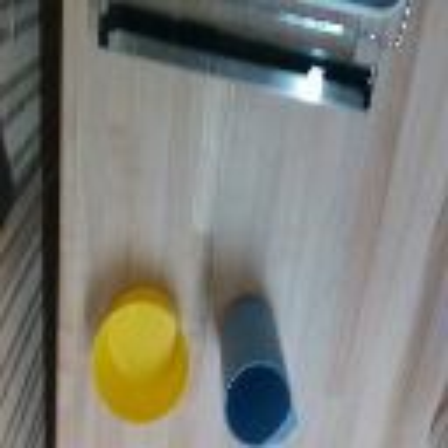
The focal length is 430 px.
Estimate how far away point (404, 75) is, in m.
0.481
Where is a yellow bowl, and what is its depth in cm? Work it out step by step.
Position in the image: (141, 365)
Edge pixels: (92, 355), (187, 355)
Apparent size = 187 - 92 = 95 px
True size: about 11.2 cm
Distance = focal length * true size / apparent size = 430 * 11.2 / 95 = 50.7 cm
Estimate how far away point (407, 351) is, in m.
0.580
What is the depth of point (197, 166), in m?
0.486
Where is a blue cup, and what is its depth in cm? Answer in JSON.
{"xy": [260, 407], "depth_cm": 50.6}
